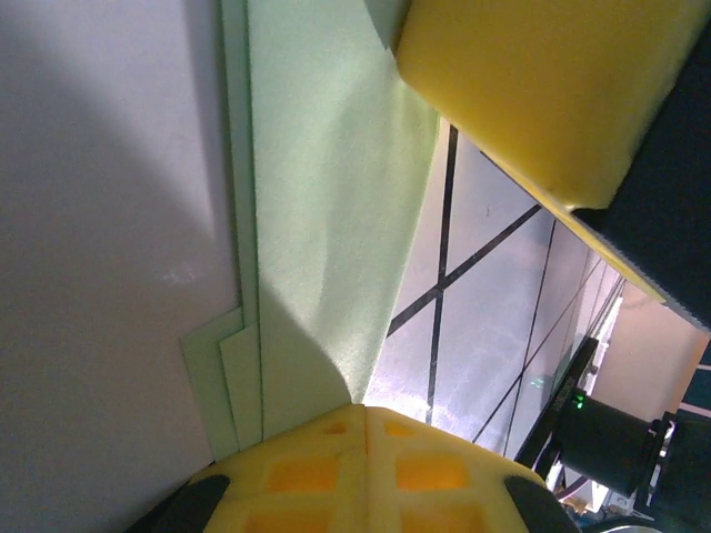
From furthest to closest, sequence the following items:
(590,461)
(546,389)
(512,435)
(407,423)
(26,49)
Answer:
1. (590,461)
2. (546,389)
3. (512,435)
4. (407,423)
5. (26,49)

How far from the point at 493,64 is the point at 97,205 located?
0.052 m

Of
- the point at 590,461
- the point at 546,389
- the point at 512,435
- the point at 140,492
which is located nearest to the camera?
the point at 140,492

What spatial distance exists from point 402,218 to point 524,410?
0.757 ft

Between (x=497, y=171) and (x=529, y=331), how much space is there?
0.387 ft

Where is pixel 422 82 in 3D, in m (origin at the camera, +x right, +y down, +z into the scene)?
(0.011, -0.028, 0.067)

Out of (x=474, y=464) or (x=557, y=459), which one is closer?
(x=474, y=464)

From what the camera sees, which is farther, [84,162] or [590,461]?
[590,461]

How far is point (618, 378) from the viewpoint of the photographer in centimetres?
66.9

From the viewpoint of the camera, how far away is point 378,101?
7.0cm

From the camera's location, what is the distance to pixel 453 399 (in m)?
0.151

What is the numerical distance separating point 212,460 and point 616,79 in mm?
75

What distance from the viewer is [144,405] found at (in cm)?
5.5

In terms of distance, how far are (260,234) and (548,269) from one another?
0.178m

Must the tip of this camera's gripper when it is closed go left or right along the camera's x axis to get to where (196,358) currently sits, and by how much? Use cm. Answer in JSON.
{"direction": "left", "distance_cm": 2.2}

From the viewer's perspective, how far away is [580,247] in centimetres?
25.4

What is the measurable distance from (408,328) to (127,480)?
67 millimetres

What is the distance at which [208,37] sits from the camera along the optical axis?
4.7 centimetres

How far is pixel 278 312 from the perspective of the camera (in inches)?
2.66

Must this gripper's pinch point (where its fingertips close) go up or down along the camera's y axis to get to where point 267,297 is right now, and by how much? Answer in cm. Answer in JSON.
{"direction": "up", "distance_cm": 3.0}

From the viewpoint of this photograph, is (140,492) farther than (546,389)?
No

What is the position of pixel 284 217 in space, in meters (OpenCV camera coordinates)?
(-0.010, -0.007, 0.063)

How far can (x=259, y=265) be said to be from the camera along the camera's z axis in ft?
0.203

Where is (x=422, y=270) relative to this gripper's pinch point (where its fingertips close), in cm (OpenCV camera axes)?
(1.5, -3.4, 0.9)

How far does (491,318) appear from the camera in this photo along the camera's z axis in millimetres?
158

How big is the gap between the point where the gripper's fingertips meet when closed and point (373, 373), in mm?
12

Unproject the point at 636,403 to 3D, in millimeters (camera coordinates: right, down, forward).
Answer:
(432, 206, 666)
